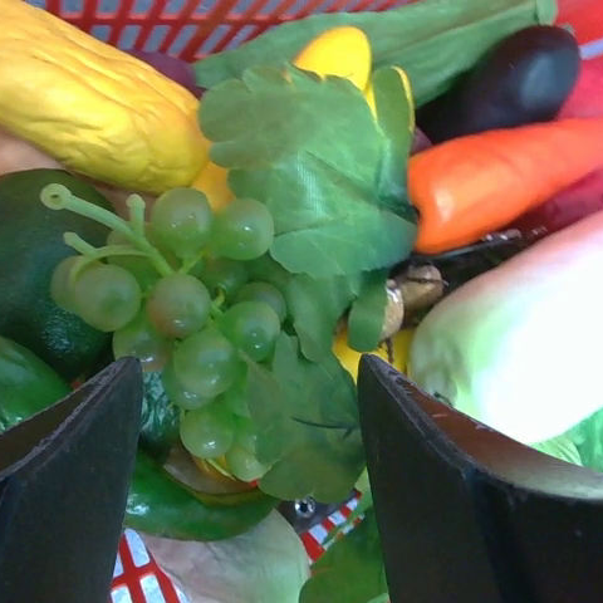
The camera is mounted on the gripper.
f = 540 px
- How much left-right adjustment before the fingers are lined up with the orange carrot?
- Right by 9.7 centimeters.
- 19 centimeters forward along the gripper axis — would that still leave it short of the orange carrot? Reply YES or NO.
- NO.
